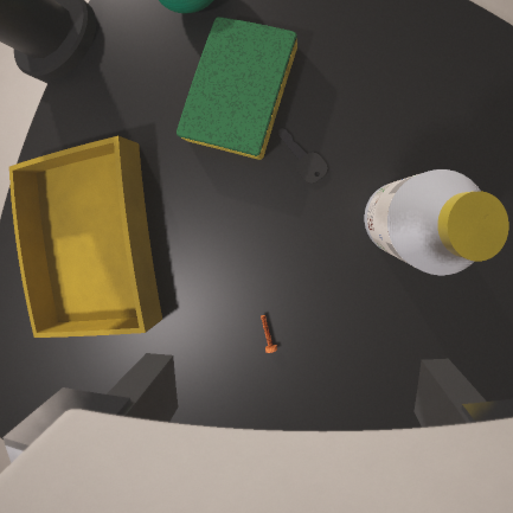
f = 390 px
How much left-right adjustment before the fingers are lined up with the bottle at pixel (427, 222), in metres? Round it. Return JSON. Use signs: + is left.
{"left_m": -0.06}
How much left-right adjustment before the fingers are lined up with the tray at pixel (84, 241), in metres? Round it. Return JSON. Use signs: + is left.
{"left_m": 0.19}
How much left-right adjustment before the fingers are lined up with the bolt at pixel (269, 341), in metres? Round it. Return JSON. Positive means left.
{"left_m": 0.02}
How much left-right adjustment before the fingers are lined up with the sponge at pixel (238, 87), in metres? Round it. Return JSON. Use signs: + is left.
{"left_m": 0.04}
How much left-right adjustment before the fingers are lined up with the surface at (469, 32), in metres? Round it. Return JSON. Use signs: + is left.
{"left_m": -0.15}
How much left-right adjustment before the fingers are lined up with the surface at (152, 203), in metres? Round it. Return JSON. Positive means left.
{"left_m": 0.12}
